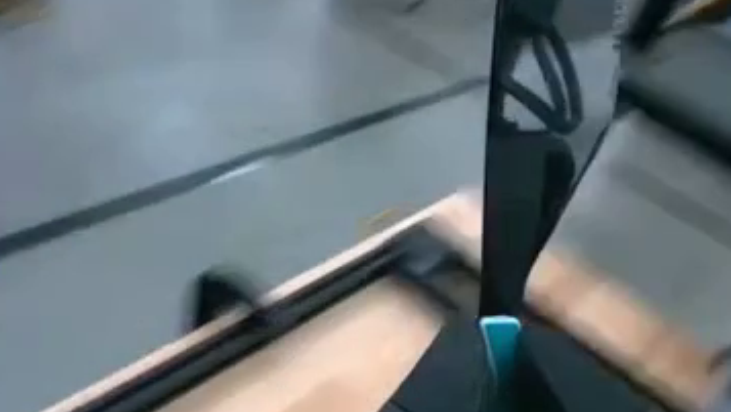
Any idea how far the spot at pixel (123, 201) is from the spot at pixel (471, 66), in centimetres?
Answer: 191.3 cm
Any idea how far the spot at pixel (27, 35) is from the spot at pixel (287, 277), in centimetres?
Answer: 152.4 cm
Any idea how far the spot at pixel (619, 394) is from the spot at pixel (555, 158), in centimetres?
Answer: 3.8 cm
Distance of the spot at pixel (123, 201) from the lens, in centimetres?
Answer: 193.7 cm
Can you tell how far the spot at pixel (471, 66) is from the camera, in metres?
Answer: 3.264 m
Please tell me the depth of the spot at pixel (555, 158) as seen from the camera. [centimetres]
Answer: 9.8 cm
